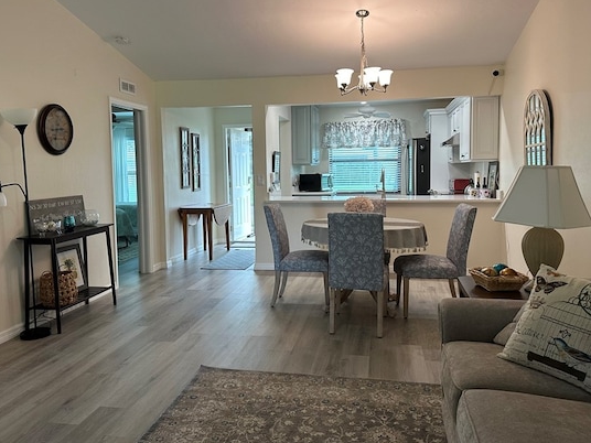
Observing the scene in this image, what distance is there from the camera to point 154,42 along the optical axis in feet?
15.3

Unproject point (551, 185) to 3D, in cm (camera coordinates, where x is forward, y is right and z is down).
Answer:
(217, 120, -17)

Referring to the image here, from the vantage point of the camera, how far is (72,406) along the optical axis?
2480 millimetres

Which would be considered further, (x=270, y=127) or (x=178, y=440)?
(x=270, y=127)

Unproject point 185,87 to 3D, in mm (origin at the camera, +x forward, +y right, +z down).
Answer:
(5648, -1356, -1656)

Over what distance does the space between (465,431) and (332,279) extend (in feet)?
6.67

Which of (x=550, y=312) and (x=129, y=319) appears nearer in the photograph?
(x=550, y=312)

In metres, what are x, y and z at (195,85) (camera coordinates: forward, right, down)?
(5.62, -1.23, -1.68)

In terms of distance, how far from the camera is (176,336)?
138 inches

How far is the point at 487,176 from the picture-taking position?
5.83 meters

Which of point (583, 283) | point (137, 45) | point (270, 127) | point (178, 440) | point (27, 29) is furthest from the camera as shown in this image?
point (270, 127)

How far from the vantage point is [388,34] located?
4.36 metres

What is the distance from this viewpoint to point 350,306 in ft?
14.0

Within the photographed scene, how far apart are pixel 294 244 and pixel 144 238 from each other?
185 cm

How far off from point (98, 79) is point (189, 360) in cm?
309

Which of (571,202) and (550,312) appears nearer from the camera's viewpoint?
(550,312)

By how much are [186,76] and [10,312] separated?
3237 millimetres

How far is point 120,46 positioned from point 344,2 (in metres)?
2.45

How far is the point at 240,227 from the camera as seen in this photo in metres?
8.32

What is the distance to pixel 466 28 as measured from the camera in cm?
422

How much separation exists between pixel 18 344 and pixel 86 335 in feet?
1.52

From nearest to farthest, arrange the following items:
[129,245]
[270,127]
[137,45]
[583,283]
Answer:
[583,283], [137,45], [270,127], [129,245]

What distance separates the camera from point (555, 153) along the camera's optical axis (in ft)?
11.0
